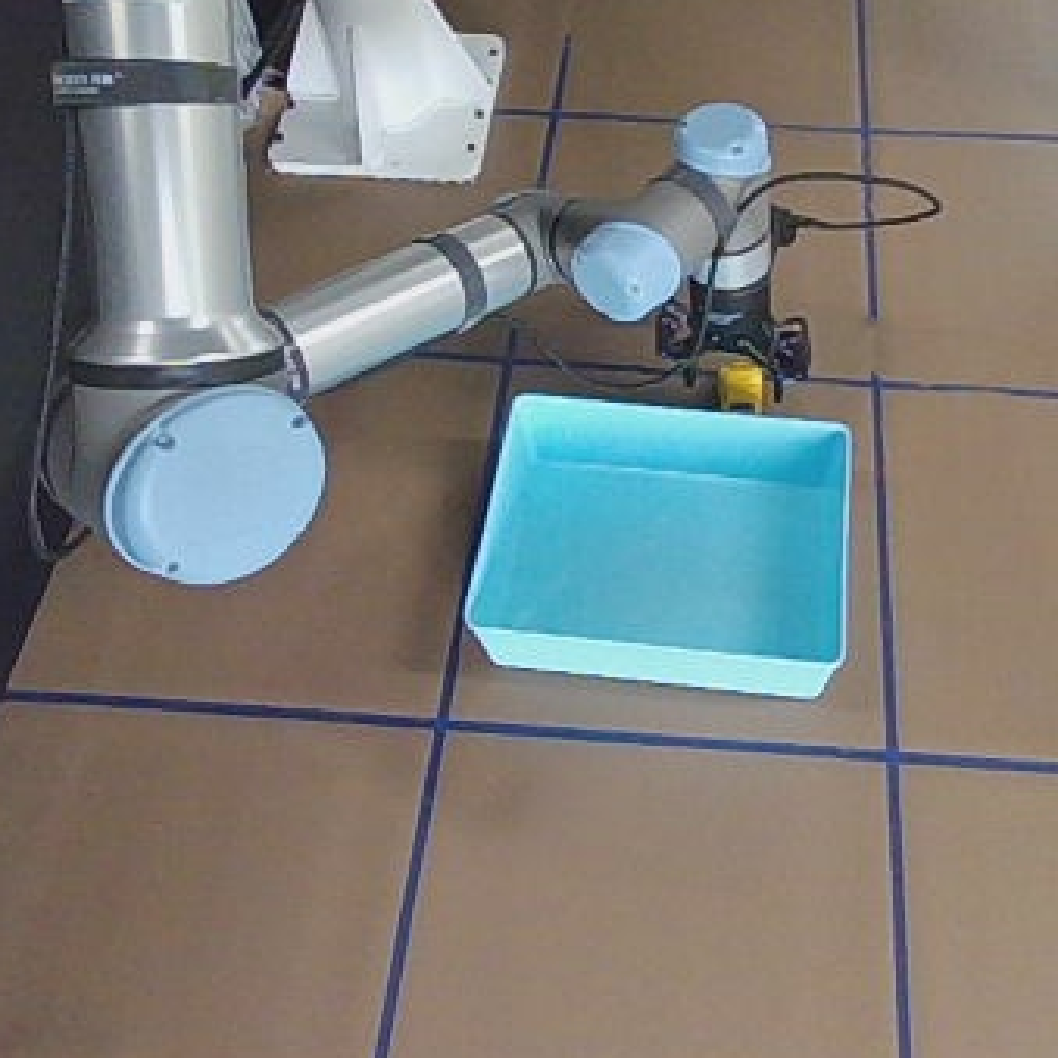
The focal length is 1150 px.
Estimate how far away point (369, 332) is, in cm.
85.5
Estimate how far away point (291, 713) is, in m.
1.030
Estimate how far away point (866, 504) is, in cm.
115.2
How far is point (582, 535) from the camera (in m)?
1.128
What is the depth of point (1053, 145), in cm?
144.6
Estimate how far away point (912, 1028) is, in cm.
88.7
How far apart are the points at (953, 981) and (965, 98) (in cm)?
105.3
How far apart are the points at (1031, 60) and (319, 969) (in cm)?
135.3
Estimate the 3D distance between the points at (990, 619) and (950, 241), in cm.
47.8
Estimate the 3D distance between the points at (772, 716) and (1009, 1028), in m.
0.299
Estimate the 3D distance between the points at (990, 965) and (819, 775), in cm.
19.5
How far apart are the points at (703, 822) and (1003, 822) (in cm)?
25.4
